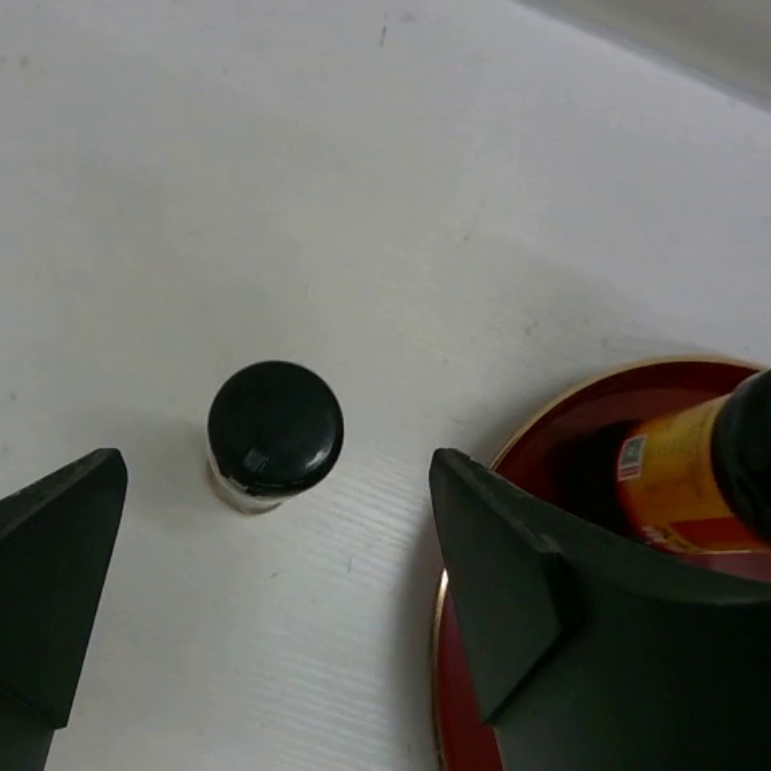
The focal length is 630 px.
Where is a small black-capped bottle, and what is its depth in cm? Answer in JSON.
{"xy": [277, 416], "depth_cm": 18.7}
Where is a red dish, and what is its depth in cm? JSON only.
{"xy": [648, 389], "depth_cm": 31.6}
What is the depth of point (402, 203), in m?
0.335
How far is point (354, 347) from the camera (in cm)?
31.0
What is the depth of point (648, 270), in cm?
34.9
